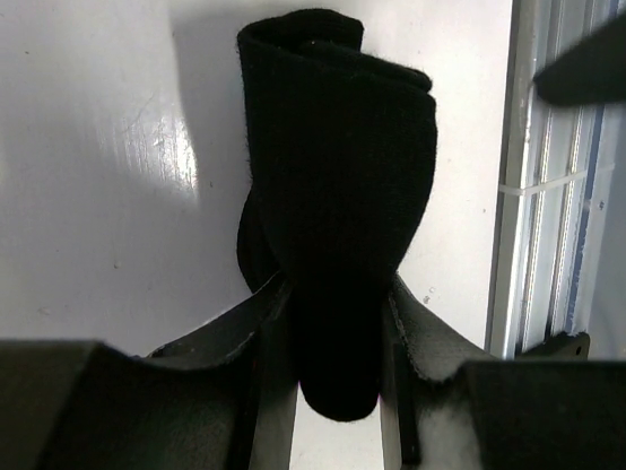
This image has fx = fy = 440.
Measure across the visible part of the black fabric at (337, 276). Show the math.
Actual span ~ 11.5 cm
Opposite edges: (337, 14), (337, 418)
Span in the image = 418 - 14 = 404 px
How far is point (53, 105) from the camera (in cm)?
10.5
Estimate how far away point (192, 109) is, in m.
0.124
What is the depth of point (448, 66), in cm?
17.8
